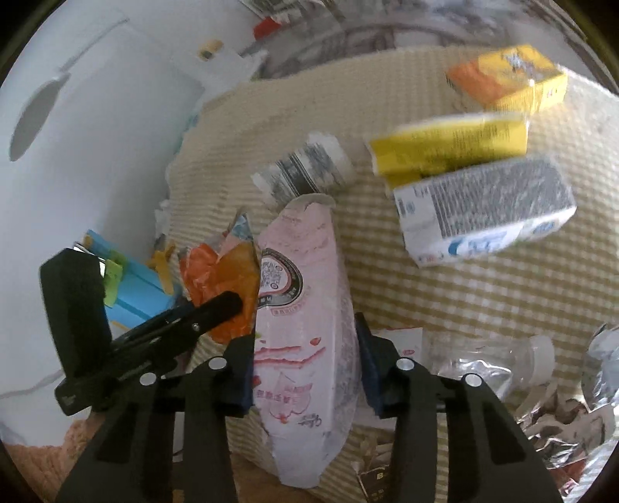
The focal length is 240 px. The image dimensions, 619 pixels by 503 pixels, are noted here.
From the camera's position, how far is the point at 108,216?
389 mm

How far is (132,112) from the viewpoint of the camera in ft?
1.18

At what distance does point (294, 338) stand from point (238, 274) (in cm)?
9.6

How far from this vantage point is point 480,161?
10.6 centimetres

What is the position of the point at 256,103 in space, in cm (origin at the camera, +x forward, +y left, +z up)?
(30.9, 8.4, 24.8)

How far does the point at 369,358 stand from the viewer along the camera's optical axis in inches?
3.37

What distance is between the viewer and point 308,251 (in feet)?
0.36

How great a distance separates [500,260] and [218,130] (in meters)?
0.41

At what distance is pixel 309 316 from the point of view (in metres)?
0.09

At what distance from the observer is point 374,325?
0.17m

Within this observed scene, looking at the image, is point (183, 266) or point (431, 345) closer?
point (431, 345)

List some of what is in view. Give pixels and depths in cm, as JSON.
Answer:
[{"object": "paper cup", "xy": [305, 174], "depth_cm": 18.5}, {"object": "pink bag", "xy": [305, 309], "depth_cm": 9.4}]

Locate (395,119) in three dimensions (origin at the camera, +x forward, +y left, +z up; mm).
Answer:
(187, -82, 135)

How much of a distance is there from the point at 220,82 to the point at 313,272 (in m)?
0.52

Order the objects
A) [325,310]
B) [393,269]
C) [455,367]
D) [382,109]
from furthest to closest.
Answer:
1. [382,109]
2. [393,269]
3. [455,367]
4. [325,310]

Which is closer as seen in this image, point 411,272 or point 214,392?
point 214,392

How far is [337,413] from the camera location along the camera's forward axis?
0.246ft

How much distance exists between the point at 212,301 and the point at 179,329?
32 millimetres
